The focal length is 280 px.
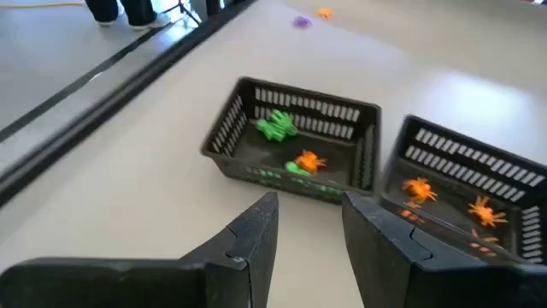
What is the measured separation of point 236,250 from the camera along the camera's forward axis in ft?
0.204

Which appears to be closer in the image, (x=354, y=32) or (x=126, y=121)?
(x=126, y=121)

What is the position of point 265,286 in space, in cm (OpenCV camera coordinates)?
(-0.3, 3.9, 8.2)

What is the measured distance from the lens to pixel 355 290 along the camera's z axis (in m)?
0.237

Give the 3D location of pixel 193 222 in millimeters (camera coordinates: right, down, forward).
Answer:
(-79, 63, 266)

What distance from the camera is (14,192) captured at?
0.877 feet

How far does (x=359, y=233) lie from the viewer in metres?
0.084

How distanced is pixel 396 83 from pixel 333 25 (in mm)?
180

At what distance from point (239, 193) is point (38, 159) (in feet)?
0.700

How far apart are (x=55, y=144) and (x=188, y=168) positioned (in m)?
0.147

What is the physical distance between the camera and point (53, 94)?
138.4 cm

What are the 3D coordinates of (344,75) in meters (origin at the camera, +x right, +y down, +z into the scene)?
(0.104, -0.123, 0.419)

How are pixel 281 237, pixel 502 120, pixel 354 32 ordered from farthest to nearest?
pixel 354 32 > pixel 502 120 > pixel 281 237

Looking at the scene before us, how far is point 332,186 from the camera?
0.248m

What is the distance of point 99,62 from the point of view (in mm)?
1556

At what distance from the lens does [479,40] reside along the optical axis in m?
0.506

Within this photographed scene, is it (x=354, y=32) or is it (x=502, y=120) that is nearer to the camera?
(x=502, y=120)

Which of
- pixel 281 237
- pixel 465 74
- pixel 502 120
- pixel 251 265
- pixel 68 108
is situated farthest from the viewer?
pixel 68 108

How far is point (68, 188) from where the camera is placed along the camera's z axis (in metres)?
0.278

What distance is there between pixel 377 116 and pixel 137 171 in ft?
0.854

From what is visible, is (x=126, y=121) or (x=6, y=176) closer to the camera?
(x=6, y=176)

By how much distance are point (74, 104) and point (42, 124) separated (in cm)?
16.7

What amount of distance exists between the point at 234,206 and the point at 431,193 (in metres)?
0.206
